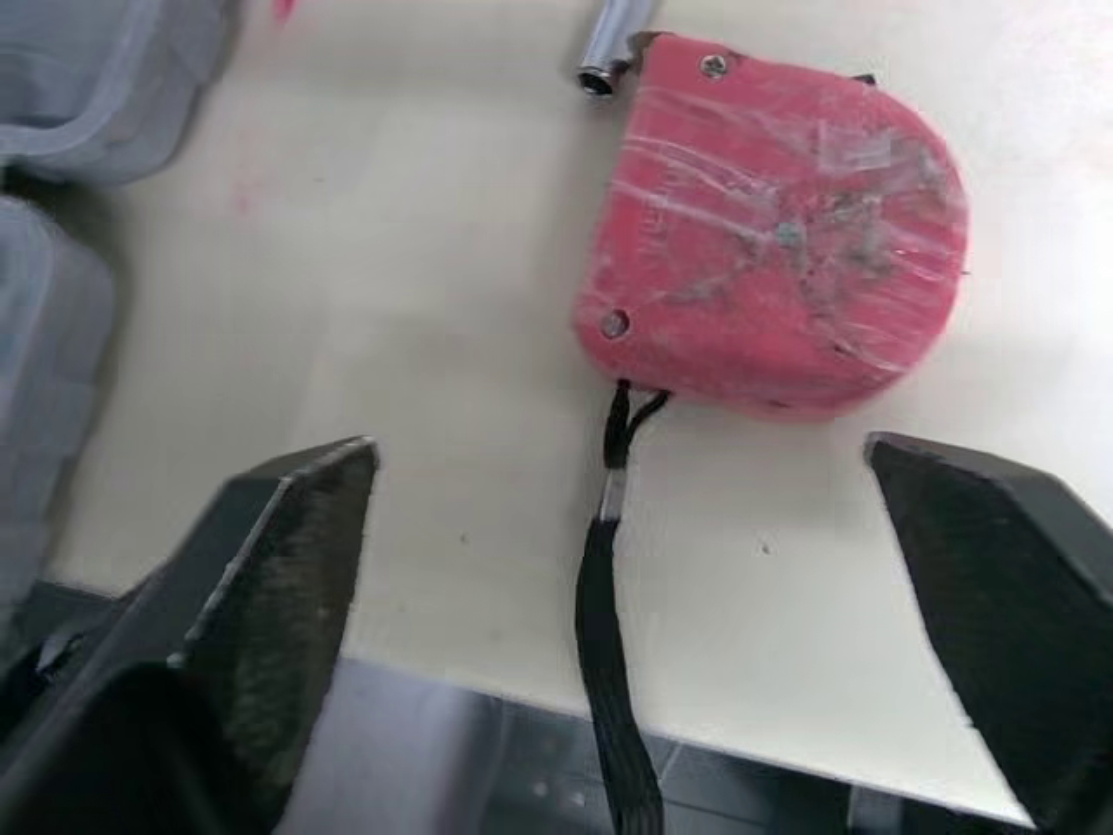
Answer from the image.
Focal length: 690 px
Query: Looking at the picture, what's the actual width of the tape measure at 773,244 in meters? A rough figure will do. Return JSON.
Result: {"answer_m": 0.06}
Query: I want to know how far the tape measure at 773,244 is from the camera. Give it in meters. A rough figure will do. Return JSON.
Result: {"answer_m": 0.11}
